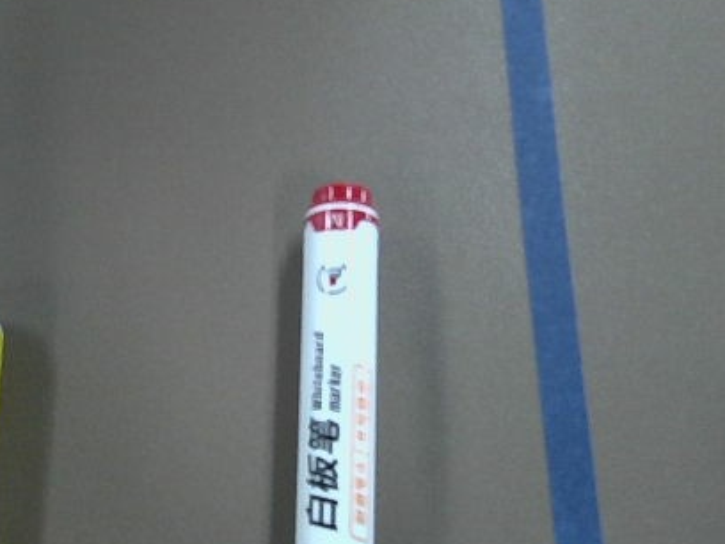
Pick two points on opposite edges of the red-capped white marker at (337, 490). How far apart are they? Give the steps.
Actual size ~ 1.5 cm
Edges: (298, 490), (374, 491)
Size in the image = sqrt((374 - 298)**2 + (491 - 490)**2) = 76 px
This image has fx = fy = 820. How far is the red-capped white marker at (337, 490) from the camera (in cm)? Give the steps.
Depth = focal length * actual size / size in the image = 820 * 1.5 / 76 = 16.2 cm
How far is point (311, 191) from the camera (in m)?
0.189
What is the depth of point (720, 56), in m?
0.197
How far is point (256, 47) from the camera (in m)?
0.196
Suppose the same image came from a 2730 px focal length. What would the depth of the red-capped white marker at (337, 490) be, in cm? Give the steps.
Depth = focal length * actual size / size in the image = 2730 * 1.5 / 76 = 53.9 cm
